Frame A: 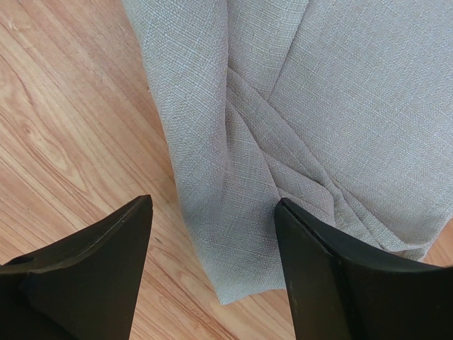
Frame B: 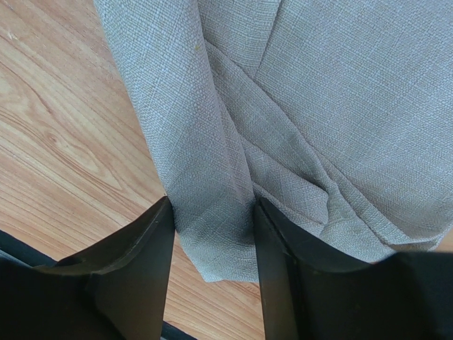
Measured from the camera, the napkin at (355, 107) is 138 mm away.
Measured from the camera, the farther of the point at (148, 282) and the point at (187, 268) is the point at (187, 268).
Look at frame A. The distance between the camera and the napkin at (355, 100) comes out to 161 mm.
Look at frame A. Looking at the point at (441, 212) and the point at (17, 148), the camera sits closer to the point at (17, 148).
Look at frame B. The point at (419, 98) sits 137 mm from the camera.
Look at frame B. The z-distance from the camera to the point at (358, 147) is 145 mm.
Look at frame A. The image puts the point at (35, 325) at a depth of 58 mm.
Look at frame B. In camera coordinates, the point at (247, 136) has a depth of 143 mm.
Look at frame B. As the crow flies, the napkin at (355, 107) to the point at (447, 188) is 67 mm.
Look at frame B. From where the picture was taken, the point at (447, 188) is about 155 mm away.
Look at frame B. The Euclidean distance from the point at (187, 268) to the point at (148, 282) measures 98 mm.
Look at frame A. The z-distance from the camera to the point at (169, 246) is 178 mm.
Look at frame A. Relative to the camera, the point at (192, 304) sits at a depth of 193 mm.
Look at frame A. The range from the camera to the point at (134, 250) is 117 mm.
